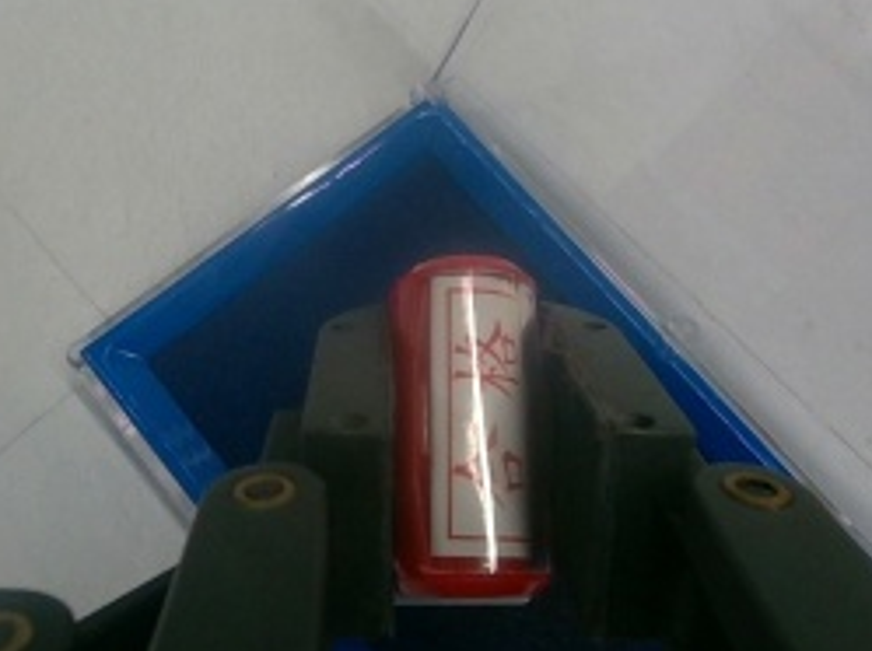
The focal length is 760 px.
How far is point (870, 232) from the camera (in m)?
0.166
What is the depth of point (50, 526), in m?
0.140
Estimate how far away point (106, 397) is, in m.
0.140
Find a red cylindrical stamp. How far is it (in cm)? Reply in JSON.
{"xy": [464, 295], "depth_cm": 9.3}
